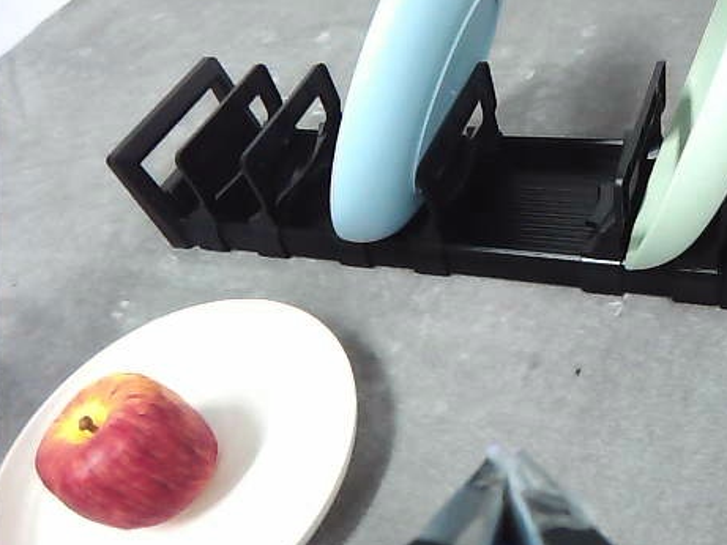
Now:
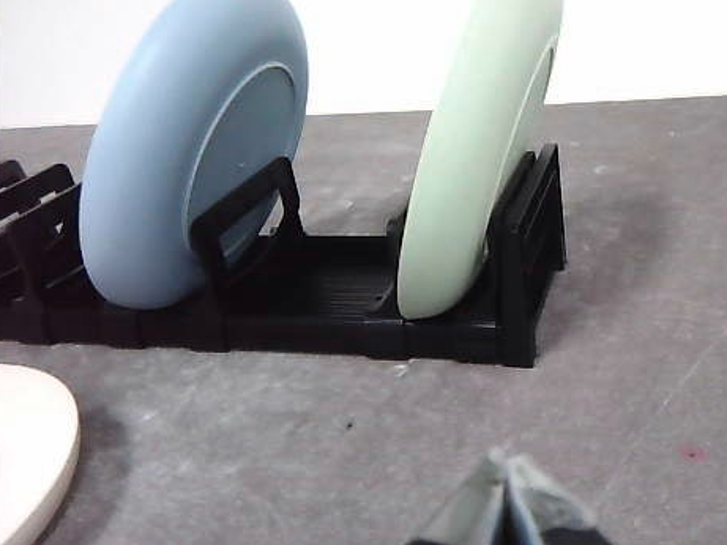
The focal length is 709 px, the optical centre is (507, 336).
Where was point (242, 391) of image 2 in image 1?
[471, 324]
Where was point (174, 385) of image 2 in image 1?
[410, 313]
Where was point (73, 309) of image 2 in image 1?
[304, 229]
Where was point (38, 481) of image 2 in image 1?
[332, 427]
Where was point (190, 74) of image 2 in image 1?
[422, 45]
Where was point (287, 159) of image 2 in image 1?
[486, 62]
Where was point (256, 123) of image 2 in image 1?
[466, 51]
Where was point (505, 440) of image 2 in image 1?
out of view
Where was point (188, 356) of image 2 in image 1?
[414, 279]
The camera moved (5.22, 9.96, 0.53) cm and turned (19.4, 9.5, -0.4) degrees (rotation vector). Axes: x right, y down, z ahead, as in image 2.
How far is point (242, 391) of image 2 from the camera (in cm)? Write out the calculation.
Same point in image 1: (471, 324)
Lens distortion: small
With the camera's turn undone = (471, 324) rotated by (-19.4, -9.5, 0.4) degrees = (344, 575)
Disparity in y = 575 − 391 = 184 px
Pixels from centre = 575 − 336 = 239 px
Depth = (focal length × move down − pixels from centre × move ahead) / disparity = (709 × 9.96 − 239 × 0.53) / 184 = (7061.64 − 126.67) / 184 = 6934.97 / 184 = 37.7 cm
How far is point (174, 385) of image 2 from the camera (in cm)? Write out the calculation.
Same point in image 1: (410, 313)
Lens distortion: small
With the camera's turn undone = (410, 313) rotated by (-19.4, -9.5, 0.4) degrees = (276, 563)
Disparity in y = 563 − 385 = 178 px
Pixels from centre = 563 − 336 = 227 px
Depth = (focal length × move down − pixels from centre × move ahead) / disparity = (709 × 9.96 − 227 × 0.53) / 178 = (7061.64 − 120.31) / 178 = 6941.33 / 178 = 39.0 cm
